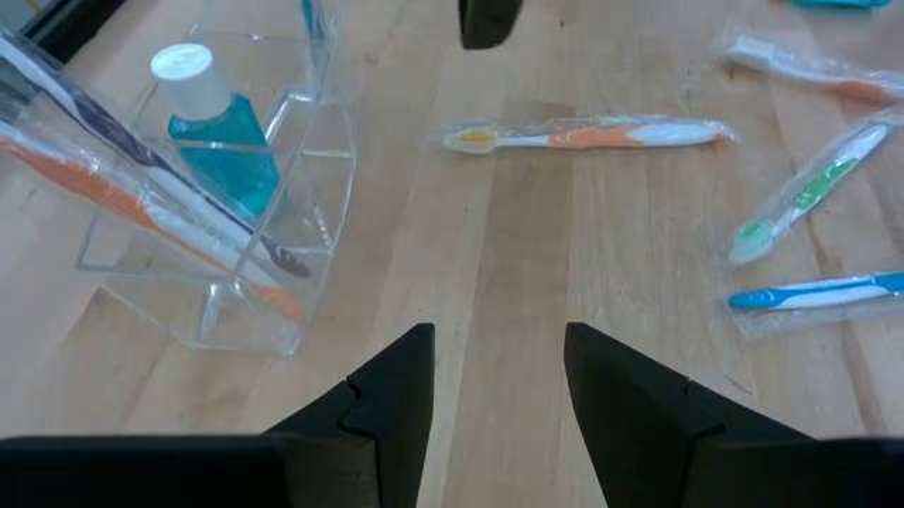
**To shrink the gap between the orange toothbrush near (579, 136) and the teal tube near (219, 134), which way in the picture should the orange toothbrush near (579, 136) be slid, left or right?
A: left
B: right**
A

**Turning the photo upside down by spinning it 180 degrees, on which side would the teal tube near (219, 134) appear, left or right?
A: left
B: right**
B

